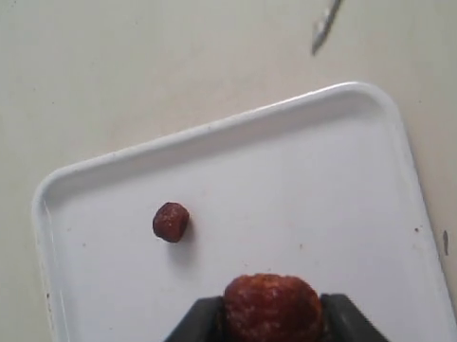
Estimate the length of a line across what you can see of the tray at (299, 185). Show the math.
True size ≈ 26.7 cm
Opposite edges: (45, 292), (431, 230)
Size in the image = √((431 - 45)² + (292 - 230)²) = 391 px
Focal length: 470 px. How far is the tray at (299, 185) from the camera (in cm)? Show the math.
Depth = focal length × true size / size in the image = 470 × 26.7 / 391 = 32.1 cm
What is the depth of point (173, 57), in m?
0.326
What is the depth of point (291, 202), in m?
0.296
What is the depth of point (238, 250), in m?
0.304
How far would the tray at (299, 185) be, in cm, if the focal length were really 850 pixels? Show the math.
Depth = focal length × true size / size in the image = 850 × 26.7 / 391 = 58.0 cm
